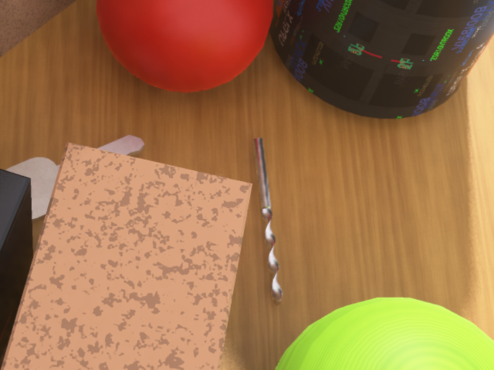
direct distance the spot at pixel (115, 163)–the spot at pixel (324, 82) (m) = 0.11
the spot at pixel (153, 262) compared to the spot at pixel (19, 69), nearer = spot at pixel (153, 262)
the spot at pixel (311, 68) z-depth (m) = 0.36
viewer distance to the spot at pixel (486, 67) (m) = 0.40
